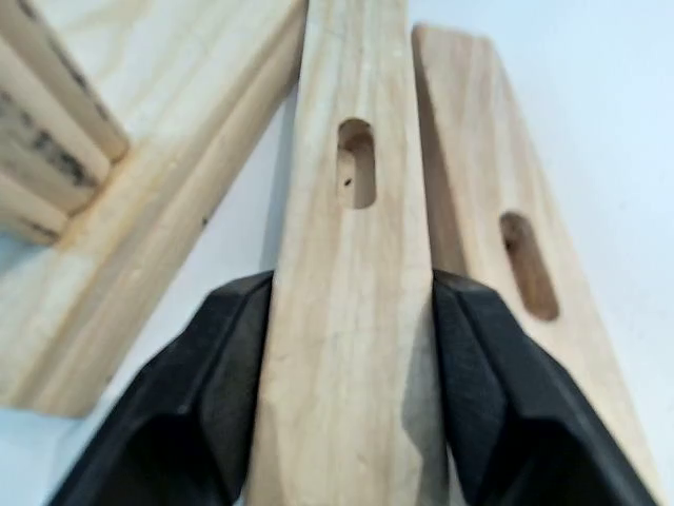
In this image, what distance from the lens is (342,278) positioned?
8.5 centimetres

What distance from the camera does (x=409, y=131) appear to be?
0.351 ft

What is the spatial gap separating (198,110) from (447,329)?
0.10m

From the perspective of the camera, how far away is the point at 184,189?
97 millimetres

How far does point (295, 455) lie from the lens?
67mm

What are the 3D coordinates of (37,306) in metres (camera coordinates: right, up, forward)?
(-0.070, -0.009, 0.073)

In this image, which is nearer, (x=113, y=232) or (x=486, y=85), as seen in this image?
(x=113, y=232)

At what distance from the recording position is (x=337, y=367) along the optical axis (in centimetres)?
7.5

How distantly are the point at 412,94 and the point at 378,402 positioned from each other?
103 mm

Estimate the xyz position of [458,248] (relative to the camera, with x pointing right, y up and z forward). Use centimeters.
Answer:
(3.6, 0.6, 9.9)

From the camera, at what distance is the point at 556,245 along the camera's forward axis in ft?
0.33

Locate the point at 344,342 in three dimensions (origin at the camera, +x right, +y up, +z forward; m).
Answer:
(0.001, -0.018, 0.078)

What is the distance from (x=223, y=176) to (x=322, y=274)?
0.06 meters

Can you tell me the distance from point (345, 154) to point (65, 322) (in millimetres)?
90

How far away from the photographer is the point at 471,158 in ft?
0.37

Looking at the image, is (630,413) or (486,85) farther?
(486,85)

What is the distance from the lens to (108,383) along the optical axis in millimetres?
88

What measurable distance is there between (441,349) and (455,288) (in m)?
0.01

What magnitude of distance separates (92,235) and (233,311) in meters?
0.04

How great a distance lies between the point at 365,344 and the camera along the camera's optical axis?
78 mm

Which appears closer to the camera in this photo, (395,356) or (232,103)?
(395,356)
